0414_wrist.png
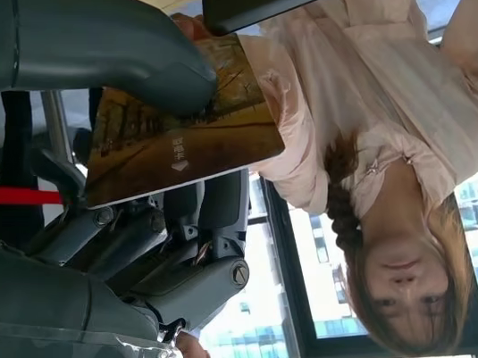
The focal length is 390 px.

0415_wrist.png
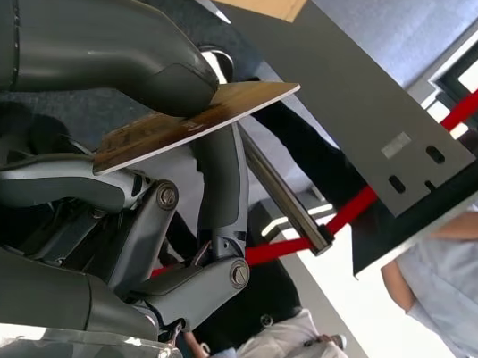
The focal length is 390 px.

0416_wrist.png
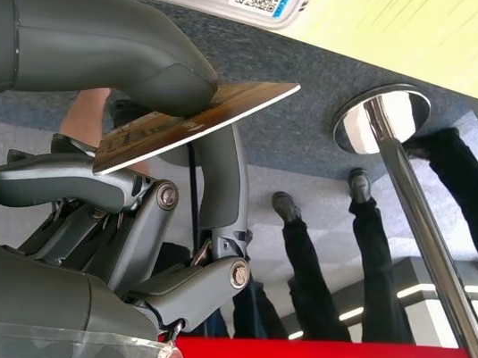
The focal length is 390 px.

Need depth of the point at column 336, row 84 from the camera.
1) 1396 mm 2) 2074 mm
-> 1
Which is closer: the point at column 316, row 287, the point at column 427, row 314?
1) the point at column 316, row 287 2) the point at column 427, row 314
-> 1
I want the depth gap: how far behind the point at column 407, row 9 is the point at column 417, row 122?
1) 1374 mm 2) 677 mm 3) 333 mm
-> 1
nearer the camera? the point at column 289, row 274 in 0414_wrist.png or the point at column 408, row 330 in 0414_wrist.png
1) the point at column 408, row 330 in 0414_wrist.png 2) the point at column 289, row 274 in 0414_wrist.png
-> 1
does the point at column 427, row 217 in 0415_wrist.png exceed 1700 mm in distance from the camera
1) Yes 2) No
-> 2
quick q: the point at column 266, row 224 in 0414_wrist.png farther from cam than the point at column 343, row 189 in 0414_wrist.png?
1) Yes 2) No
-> 1
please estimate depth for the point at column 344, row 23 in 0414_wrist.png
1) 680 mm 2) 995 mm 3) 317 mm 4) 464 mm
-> 1
